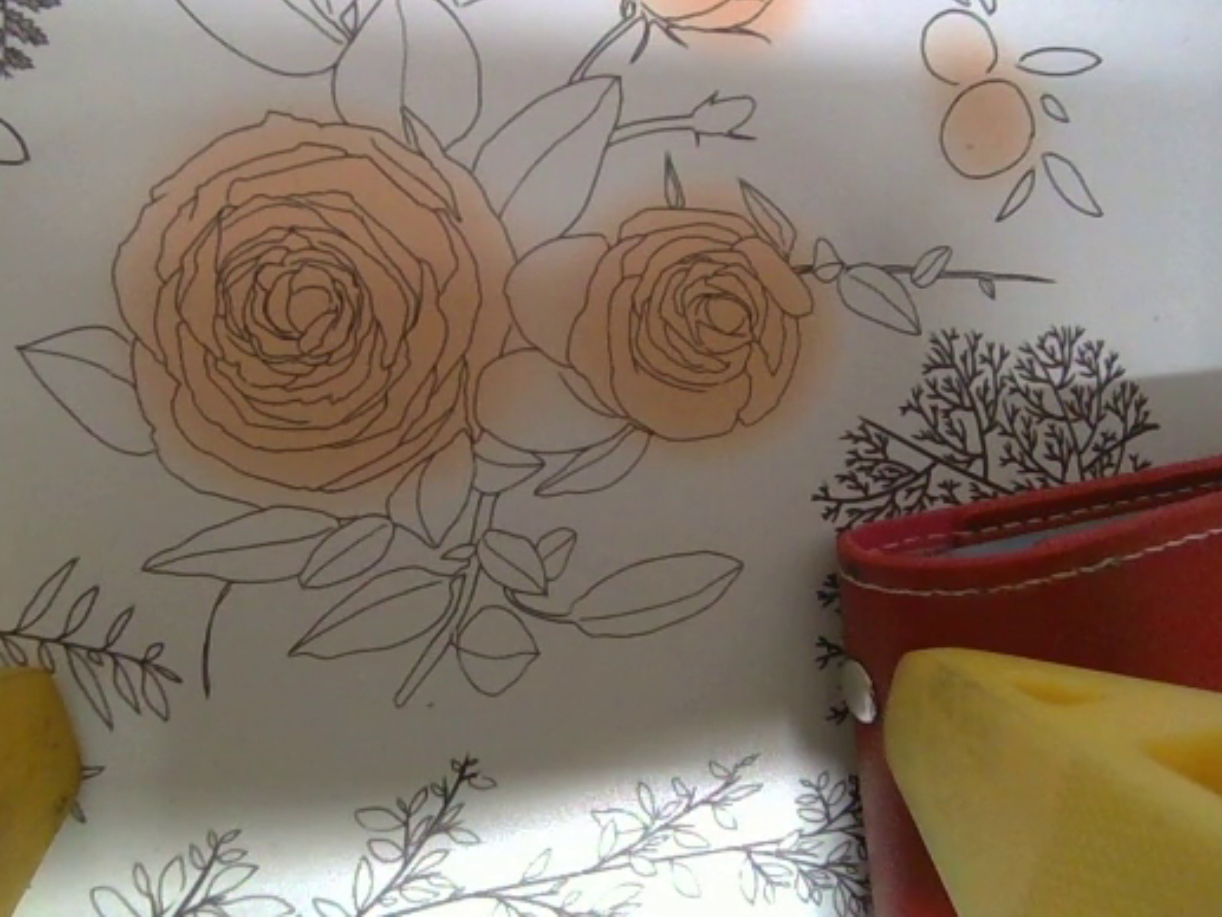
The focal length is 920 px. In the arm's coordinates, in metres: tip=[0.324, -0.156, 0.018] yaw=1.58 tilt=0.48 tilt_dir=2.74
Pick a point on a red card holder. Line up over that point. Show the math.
Red card holder: at (1121, 575)
Going straight down, the gripper lands at: (490, 666)
Gap right in the picture ~ 0.061 m
Gap up in the picture ~ 0.011 m
Picture right, in the arm's axes = (cos(yaw), sin(yaw)) = (cos(1.58), sin(1.58)) = (-0.009, 1.000)
Picture up, in the arm's axes = (-sin(yaw), cos(yaw)) = (-1.000, -0.009)
Move = gap right * picture right + gap up * picture up = 0.061 * (-0.009, 1.000) + 0.011 * (-1.000, -0.009) = (-0.012, 0.061) m
Target = tip + move = (0.324, -0.156) + (-0.012, 0.061) = (0.312, -0.095) m
Distance to move = sqrt((-0.012)**2 + 0.061**2) = 0.062 m
Lined up before the move (within 0.02 m)? 0.062 >= 0.02, so no
